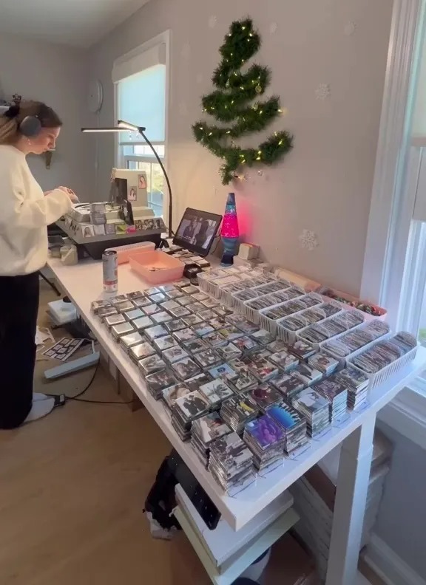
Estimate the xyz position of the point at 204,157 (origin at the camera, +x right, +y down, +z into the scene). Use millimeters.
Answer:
(-45, -707, 2010)

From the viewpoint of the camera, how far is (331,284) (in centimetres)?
143

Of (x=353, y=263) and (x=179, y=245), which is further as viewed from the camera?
(x=179, y=245)

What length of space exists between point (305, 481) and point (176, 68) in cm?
212

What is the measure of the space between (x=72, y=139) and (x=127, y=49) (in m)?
1.24

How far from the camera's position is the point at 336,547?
1050 millimetres

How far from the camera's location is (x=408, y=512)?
1226 millimetres

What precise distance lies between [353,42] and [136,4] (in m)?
1.81

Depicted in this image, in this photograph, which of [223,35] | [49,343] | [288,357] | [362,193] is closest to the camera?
[288,357]

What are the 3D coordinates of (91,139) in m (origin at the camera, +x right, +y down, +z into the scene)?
(-1.16, -1.46, 3.66)

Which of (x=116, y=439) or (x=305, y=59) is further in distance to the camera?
(x=116, y=439)

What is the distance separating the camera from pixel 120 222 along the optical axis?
6.06ft

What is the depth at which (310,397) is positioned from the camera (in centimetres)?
80

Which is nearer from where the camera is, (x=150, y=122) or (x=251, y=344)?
(x=251, y=344)

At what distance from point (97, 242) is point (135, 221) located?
209mm

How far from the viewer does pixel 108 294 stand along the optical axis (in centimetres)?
139

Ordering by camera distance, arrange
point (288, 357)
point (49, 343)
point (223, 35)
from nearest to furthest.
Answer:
point (288, 357)
point (223, 35)
point (49, 343)

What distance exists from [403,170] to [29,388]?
5.89 feet

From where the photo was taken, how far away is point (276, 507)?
43.1 inches

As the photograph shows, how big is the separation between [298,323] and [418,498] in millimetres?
688

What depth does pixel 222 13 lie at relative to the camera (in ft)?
5.68

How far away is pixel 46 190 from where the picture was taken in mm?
3672

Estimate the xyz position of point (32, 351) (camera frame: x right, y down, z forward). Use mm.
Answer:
(-825, 269, 1758)
